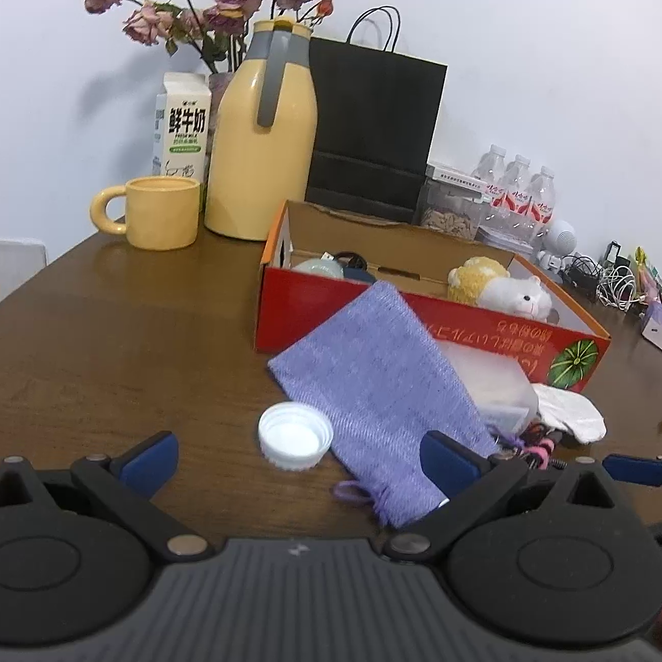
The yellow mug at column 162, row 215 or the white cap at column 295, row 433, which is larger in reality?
yellow mug

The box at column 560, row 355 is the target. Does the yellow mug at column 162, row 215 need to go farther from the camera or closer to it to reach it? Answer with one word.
closer

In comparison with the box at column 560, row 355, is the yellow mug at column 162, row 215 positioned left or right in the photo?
left

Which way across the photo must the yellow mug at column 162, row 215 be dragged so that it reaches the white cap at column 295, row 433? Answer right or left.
right

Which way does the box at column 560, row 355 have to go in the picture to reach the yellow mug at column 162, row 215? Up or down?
up

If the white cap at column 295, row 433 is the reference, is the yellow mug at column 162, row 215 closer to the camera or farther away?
farther

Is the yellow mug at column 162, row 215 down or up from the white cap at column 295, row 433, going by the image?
up

